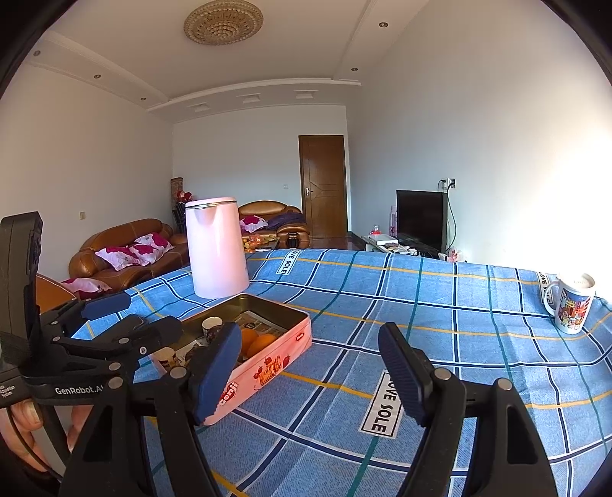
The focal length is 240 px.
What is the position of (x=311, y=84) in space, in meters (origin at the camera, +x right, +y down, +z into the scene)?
(0.043, -2.901, 3.005)

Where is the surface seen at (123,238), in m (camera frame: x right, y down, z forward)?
(-2.243, -0.305, 2.180)

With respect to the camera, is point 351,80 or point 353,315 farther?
point 351,80

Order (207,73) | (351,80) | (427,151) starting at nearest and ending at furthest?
(427,151)
(207,73)
(351,80)

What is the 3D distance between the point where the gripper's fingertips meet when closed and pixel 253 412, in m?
0.155

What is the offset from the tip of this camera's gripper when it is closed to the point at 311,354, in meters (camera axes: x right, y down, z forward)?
(0.002, 0.087, 0.173)

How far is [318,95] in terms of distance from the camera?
3419 millimetres

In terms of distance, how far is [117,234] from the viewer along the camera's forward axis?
6.924ft

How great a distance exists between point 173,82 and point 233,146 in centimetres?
179.8

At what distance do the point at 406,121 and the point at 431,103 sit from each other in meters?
0.499

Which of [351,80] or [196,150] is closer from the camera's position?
[351,80]

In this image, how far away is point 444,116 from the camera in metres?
1.360

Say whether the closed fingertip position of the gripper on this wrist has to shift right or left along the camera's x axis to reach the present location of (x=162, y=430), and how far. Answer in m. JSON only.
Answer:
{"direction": "left", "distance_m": 0.045}

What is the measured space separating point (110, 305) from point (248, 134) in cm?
456.2

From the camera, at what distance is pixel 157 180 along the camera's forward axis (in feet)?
11.109

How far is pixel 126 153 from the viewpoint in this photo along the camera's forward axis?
2446mm

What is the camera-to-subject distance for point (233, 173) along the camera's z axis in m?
4.041

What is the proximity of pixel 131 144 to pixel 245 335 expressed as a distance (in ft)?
13.136

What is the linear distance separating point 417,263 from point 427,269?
0.025 meters

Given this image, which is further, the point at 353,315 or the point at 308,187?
the point at 308,187

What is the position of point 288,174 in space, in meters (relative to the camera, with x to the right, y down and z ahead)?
(-0.375, -1.669, 4.204)

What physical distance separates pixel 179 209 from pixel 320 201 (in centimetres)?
266.4

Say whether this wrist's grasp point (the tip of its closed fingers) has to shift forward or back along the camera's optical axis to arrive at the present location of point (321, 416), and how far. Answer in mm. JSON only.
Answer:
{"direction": "forward", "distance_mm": 70}

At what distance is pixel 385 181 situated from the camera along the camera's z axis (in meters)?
2.767

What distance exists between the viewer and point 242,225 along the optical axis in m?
3.559

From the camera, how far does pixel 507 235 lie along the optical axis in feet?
3.295

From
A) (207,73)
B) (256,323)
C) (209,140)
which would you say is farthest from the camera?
(209,140)
